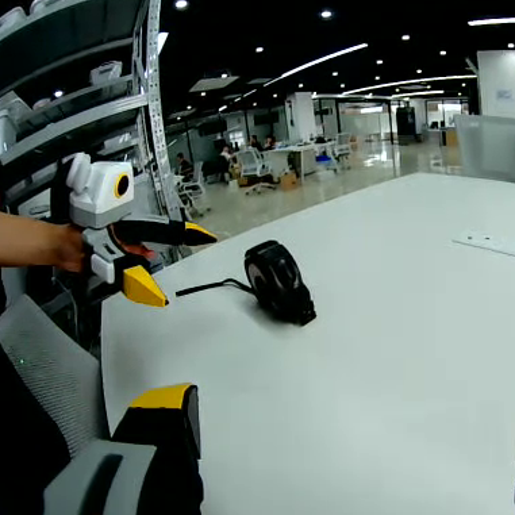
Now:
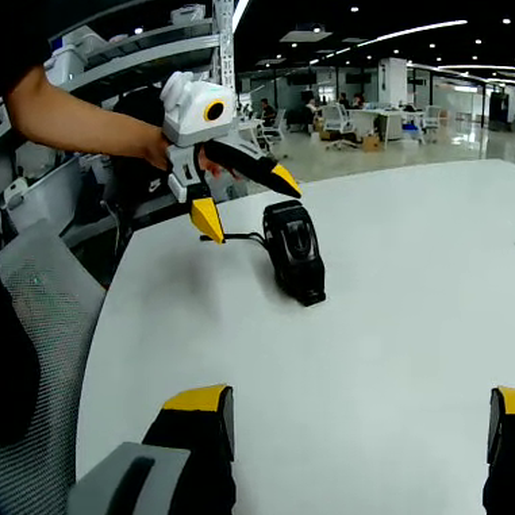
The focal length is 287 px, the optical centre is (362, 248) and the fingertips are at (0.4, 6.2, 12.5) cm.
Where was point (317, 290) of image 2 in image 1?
[309, 309]
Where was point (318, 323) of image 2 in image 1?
[317, 336]
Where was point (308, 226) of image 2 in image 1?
[290, 259]
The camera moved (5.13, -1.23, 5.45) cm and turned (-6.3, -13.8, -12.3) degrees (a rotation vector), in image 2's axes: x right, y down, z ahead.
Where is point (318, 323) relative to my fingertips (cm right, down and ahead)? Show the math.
Same point in image 1: (317, 336)
Lens distortion: small
Without the rotation = (317, 336) rotated by (6.3, 13.8, 12.3) degrees = (373, 298)
Parallax in x = 373 − 318 = 55 px
Pixels from centre = 373 − 362 = 11 px
Depth = (focal length × move right − pixels from centre × move ahead) ÷ parallax = (287 × 5.13 − 11 × 5.45) ÷ 55 = (1472.31 − 59.95) ÷ 55 = 1412.36 ÷ 55 = 25.7 cm
Right of the camera ≈ -4.1 cm
Down from the camera ≈ 6.9 cm
From the fingertips = (right, down, depth) − fingertips = (-4.1, 6.9, 25.7) − (0.4, 6.2, 12.5) = (-4.5, 0.7, 13.2) cm
Would the fingertips close on that exact spot? no
